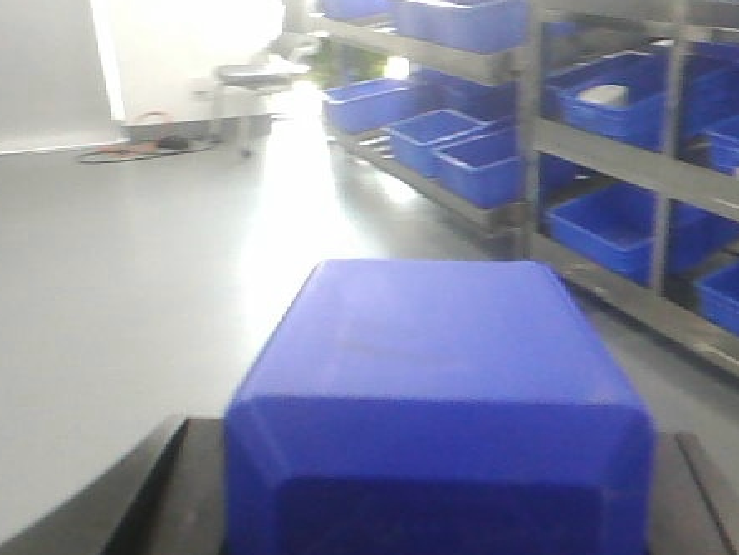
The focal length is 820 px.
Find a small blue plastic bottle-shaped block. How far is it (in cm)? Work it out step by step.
Location: (439, 436)
Opposite edges: (228, 500), (646, 500)
Size in the image = 646 − 228 = 418 px
Real size ≈ 4.1 cm
Distance = focal length × real size / size in the image = 820 × 4.1 / 418 = 8.0 cm
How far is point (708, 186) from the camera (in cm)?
187.6
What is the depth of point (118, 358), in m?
2.454
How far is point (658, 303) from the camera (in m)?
2.223
